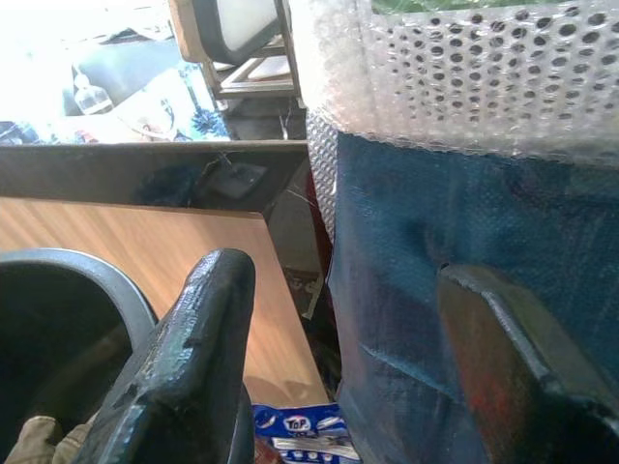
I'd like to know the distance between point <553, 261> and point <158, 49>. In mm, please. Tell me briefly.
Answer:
From point <553, 261> to point <158, 49> it is 800 mm.
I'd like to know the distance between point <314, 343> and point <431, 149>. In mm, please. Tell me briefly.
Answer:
From point <314, 343> to point <431, 149> it is 504 mm.
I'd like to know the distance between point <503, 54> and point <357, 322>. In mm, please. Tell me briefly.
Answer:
From point <503, 54> to point <357, 322> it is 259 mm.
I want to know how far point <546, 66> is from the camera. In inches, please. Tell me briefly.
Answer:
Point <546, 66> has a depth from the camera of 5.9 in.
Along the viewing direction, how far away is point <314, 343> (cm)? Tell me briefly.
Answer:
The camera sees point <314, 343> at a depth of 64.5 cm.
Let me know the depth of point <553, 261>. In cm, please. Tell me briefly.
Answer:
Point <553, 261> lies at roughly 21.7 cm from the camera.
